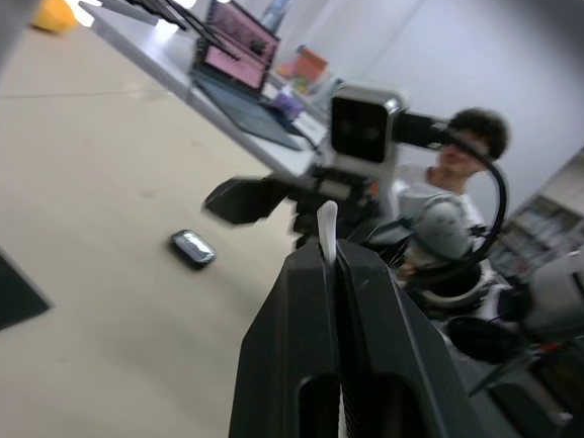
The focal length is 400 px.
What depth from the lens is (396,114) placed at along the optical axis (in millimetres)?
227

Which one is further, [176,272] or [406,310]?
[176,272]

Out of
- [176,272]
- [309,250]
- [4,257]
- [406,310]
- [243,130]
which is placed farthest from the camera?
[243,130]

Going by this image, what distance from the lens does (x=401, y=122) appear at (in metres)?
0.23

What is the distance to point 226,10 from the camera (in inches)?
39.89

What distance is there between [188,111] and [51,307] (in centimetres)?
58.0

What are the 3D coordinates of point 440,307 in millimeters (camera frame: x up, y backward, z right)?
(-79, -358, 134)

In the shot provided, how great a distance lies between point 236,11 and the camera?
1033mm

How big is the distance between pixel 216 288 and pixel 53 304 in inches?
5.47

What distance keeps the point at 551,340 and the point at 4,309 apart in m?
0.38

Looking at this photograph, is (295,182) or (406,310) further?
(295,182)

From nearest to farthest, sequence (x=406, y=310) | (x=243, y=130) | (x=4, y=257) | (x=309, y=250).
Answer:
(x=406, y=310)
(x=309, y=250)
(x=4, y=257)
(x=243, y=130)

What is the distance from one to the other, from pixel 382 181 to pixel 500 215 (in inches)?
3.06

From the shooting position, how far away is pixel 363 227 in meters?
0.24

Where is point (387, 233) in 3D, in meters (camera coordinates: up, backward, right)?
(-0.009, -0.266, 0.063)

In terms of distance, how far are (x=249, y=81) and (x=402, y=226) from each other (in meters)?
1.02

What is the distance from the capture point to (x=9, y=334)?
20.4 cm

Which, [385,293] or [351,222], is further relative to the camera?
[351,222]

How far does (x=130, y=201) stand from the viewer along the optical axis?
36.9 centimetres

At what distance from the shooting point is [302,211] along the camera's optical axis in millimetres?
267

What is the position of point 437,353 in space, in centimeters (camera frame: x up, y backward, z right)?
(-2.1, -6.2, 2.3)

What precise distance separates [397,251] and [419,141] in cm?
9.1

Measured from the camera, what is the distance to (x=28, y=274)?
0.24 meters
